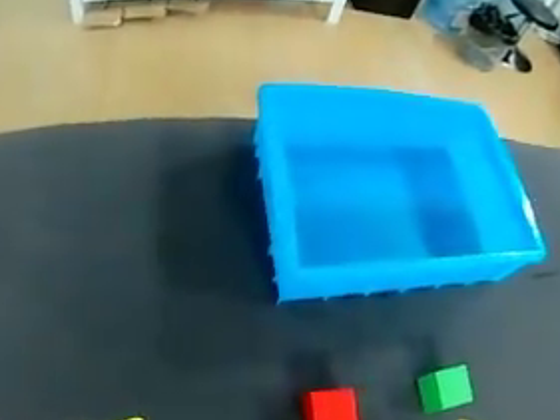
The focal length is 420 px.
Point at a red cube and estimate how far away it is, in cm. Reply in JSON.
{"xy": [329, 413], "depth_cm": 26.9}
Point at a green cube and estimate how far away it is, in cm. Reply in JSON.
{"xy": [445, 389], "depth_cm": 29.2}
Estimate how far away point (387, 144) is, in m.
0.396
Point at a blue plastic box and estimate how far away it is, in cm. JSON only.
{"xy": [391, 190], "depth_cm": 38.2}
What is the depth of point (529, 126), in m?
1.696
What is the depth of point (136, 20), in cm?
139.9
